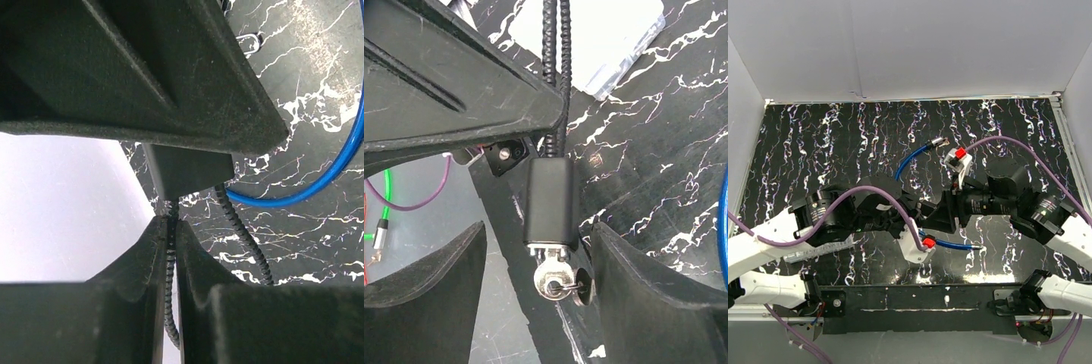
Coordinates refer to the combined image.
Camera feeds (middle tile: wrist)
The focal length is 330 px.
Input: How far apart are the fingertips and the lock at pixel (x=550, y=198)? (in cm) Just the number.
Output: 4.2
